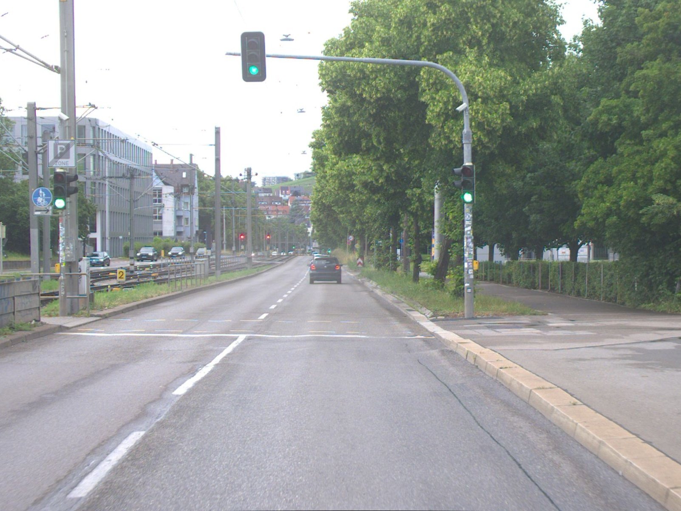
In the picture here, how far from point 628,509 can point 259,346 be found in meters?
14.5

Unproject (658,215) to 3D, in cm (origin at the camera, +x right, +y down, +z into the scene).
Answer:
(726, -90, 3331)

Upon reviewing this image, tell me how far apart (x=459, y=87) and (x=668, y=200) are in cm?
677

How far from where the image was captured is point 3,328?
74.6 ft

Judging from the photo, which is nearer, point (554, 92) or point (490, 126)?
point (490, 126)

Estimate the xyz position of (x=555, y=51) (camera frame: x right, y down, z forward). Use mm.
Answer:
(5718, -5393, 38787)

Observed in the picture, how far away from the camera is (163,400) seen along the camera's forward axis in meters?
13.9

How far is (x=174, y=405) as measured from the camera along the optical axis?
13.5 meters

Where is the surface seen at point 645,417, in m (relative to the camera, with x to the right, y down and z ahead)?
(2.44, 1.29, 11.66)

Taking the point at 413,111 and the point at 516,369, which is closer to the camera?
the point at 516,369

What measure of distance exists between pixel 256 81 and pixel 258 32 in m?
1.02

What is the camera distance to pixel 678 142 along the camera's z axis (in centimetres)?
3177

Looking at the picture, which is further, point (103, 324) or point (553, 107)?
point (553, 107)

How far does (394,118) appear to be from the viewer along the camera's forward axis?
128ft

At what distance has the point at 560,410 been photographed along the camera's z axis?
12.4 m

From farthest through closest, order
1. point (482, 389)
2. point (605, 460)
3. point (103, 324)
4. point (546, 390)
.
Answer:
point (103, 324)
point (482, 389)
point (546, 390)
point (605, 460)

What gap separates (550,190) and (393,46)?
14666 millimetres

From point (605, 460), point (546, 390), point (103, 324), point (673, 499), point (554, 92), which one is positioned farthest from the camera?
point (554, 92)

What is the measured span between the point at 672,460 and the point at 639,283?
3158cm

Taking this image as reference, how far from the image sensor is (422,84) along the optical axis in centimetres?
3847

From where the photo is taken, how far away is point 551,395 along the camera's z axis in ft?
43.6

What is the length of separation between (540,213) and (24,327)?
3855cm

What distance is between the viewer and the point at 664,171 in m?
32.1
